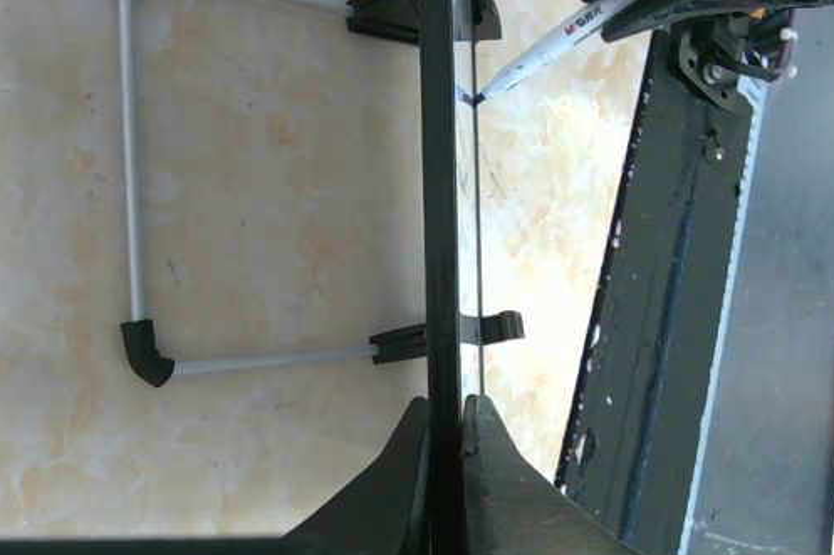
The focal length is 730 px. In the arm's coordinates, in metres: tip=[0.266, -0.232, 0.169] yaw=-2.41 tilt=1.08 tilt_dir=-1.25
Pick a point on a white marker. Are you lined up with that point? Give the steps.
White marker: at (594, 14)
Going straight down, the gripper lands at: (203, 395)
Gap right in the picture ≈ 0.103 m
Gap up in the picture ≈ 0.139 m
Picture right, in the arm's axes = (cos(yaw), sin(yaw)) = (cos(-2.41), sin(-2.41)) = (-0.744, -0.668)
Picture up, in the arm's axes = (-sin(yaw), cos(yaw)) = (0.668, -0.744)
Move = gap right × picture right + gap up × picture up = 0.103 × (-0.744, -0.668) + 0.139 × (0.668, -0.744) = (0.016, -0.172) m
New position = tip + move = (0.266, -0.232) + (0.016, -0.172) = (0.282, -0.404) m
Distance to move = √(0.016² + (-0.172)²) = 0.173 m
Lined up (within 0.02 m)? 0.173 ≥ 0.02, so no
